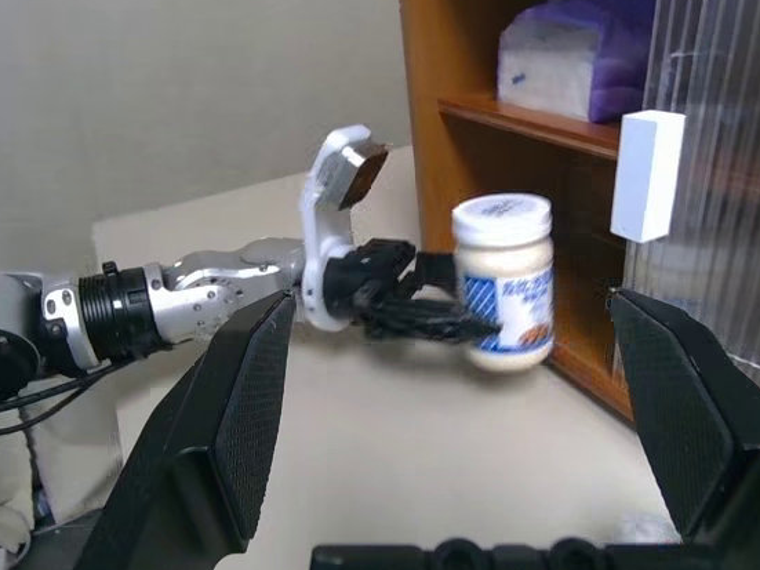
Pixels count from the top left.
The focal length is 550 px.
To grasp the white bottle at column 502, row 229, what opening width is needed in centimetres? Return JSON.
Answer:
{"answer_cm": 5.3}
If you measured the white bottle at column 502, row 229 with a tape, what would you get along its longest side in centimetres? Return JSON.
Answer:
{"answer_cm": 10.5}
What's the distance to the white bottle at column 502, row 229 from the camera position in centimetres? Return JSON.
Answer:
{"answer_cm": 29.4}
